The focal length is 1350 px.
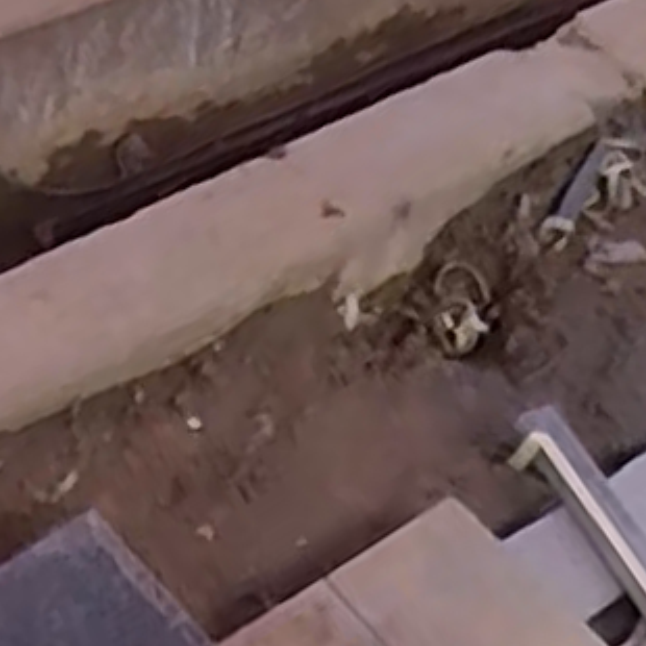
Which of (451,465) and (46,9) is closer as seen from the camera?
(451,465)

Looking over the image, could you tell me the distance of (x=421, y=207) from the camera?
1.108 metres

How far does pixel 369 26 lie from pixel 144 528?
0.872m

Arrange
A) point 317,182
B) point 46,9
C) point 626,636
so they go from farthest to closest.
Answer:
1. point 46,9
2. point 317,182
3. point 626,636

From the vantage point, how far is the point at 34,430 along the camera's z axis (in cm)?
90.6

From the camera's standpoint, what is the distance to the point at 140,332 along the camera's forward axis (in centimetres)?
95.6

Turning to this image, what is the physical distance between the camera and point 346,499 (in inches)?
36.00

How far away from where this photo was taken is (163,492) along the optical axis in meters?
0.898

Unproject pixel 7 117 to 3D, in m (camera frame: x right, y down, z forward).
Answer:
(-0.302, -0.195, 1.263)

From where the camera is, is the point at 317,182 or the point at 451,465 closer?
the point at 451,465

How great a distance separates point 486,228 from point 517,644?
42.6 cm

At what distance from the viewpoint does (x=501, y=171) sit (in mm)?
1150

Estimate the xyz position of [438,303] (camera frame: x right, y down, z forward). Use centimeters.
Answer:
(9.6, -1.7, 113.4)

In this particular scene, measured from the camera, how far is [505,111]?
3.852ft

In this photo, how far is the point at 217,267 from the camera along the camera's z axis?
986mm

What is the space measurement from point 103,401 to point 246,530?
0.140m

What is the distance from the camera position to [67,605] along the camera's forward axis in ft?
2.498

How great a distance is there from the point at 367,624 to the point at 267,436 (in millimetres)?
188

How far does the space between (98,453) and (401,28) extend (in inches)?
33.95

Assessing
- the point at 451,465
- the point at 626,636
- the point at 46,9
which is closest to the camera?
the point at 626,636

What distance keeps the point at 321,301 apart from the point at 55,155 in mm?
409

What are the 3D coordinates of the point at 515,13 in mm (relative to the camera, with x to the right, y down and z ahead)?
(249, -400, 1730)

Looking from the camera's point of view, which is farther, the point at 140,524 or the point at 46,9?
the point at 46,9
